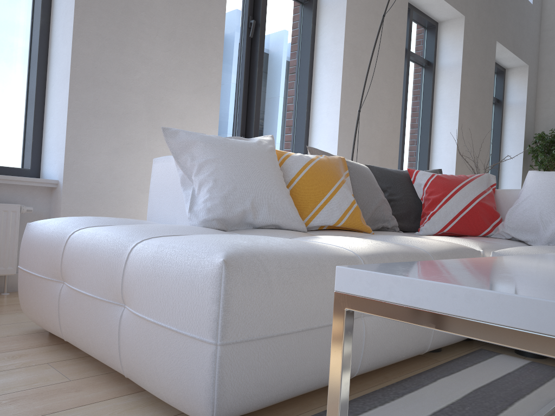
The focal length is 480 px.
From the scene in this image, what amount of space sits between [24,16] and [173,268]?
2.44m

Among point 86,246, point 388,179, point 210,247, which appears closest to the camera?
point 210,247

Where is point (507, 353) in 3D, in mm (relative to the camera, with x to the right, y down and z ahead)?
(921, 582, 1924)

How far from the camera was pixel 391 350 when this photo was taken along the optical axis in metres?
1.44

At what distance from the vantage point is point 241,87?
3945mm

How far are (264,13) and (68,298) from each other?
3.14 metres

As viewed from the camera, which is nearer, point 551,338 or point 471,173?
point 551,338

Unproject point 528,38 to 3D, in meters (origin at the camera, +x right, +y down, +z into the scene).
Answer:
(3.84, -2.60, 7.37)

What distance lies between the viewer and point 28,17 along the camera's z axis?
2815mm

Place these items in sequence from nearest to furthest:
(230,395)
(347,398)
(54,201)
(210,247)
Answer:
(347,398) < (230,395) < (210,247) < (54,201)

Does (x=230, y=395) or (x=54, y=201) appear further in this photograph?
(x=54, y=201)

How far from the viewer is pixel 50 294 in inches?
62.9

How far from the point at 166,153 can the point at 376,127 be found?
2335 millimetres

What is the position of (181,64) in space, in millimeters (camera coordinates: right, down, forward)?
(-602, -905, 3024)

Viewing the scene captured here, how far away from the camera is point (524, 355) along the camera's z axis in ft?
6.21

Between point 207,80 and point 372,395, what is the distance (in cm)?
239

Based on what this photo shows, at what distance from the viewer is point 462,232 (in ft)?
8.52

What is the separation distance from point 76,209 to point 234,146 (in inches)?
45.2

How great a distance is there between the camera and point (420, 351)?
1.60m

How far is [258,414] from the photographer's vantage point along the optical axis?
120 cm

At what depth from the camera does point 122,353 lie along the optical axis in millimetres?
1253

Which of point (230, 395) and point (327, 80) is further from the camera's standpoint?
point (327, 80)

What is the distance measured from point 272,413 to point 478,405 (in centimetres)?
58
